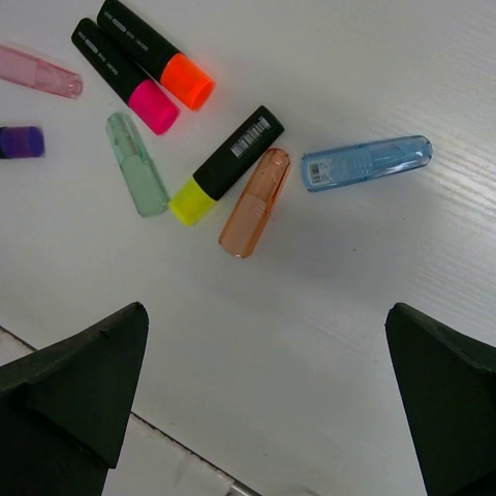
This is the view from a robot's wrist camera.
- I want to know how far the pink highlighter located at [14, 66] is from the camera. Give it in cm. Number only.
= 33.0
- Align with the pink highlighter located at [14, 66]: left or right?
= left
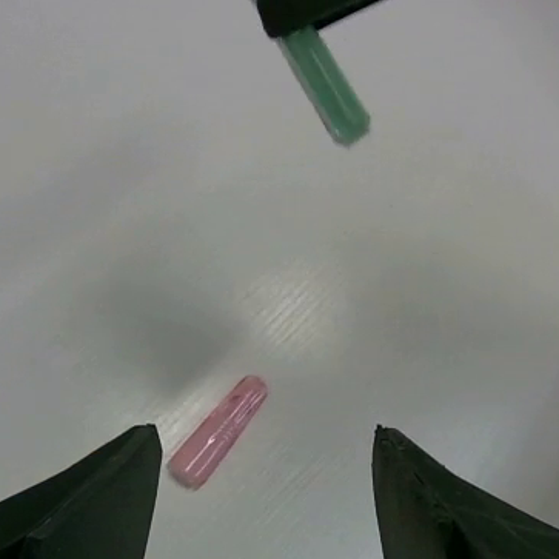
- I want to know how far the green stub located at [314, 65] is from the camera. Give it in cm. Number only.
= 19.7
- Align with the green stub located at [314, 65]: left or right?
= right
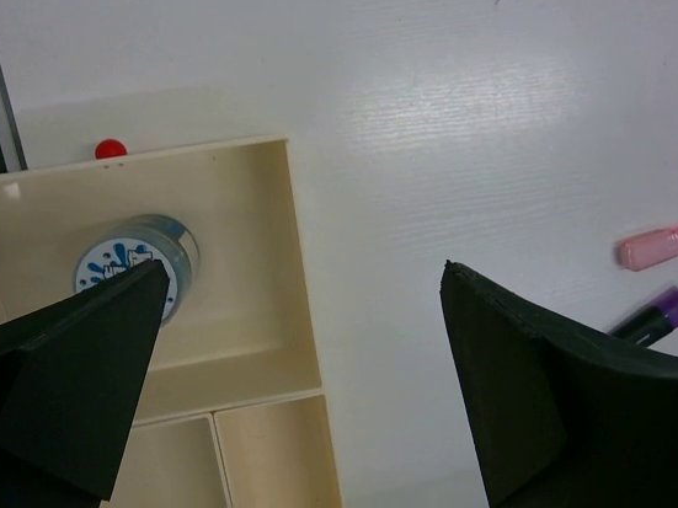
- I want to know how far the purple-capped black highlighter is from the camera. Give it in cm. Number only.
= 40.2
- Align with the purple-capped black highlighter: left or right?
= right
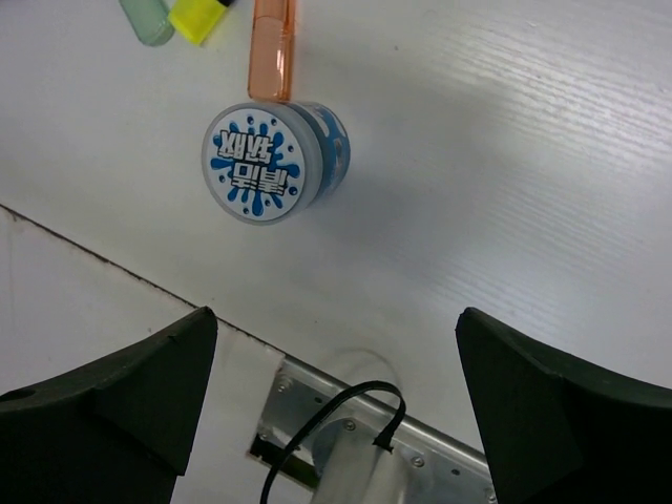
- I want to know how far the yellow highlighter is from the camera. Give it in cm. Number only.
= 25.3
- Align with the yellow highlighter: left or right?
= left
